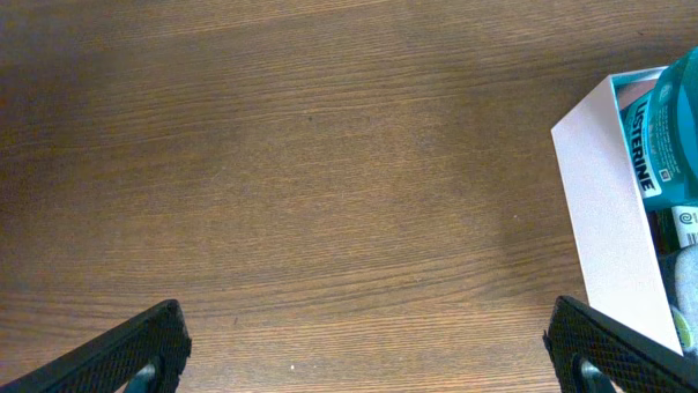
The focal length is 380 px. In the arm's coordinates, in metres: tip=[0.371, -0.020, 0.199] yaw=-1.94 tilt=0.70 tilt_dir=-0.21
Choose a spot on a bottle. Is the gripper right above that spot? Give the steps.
Bottle: at (682, 121)
Where the gripper would land: (402, 288)
Gap right in the image: about 0.141 m
Gap up in the image: about 0.084 m
Image right, in the arm's axes = (cos(yaw), sin(yaw)) = (cos(-1.94), sin(-1.94)) = (-0.361, -0.933)
Image up, in the arm's axes = (-sin(yaw), cos(yaw)) = (0.933, -0.361)
Move = gap right * image right + gap up * image up = 0.141 * (-0.361, -0.933) + 0.084 * (0.933, -0.361) = (0.027, -0.162) m
Goal = tip + move = (0.371, -0.020) + (0.027, -0.162) = (0.398, -0.182) m
Length of the move = sqrt(0.027^2 + (-0.162)^2) = 0.164 m
Lined up (within 0.02 m)? 0.164 >= 0.02, so no
